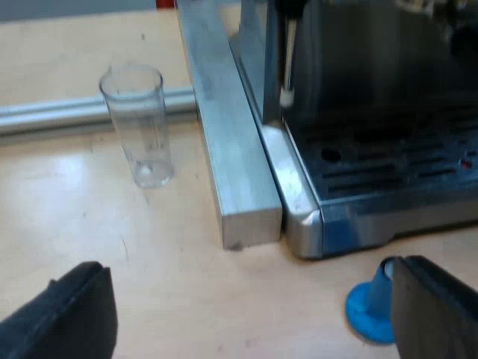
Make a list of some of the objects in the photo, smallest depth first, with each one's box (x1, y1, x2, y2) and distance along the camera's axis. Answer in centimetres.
- blue plastic tamper: [345, 257, 394, 344]; 33.8 cm
- silver metal bar: [177, 0, 282, 249]; 36.7 cm
- clear plastic cup: [99, 64, 173, 188]; 41.1 cm
- espresso machine: [177, 0, 478, 259]; 43.5 cm
- silver metal bar: [0, 87, 196, 136]; 48.1 cm

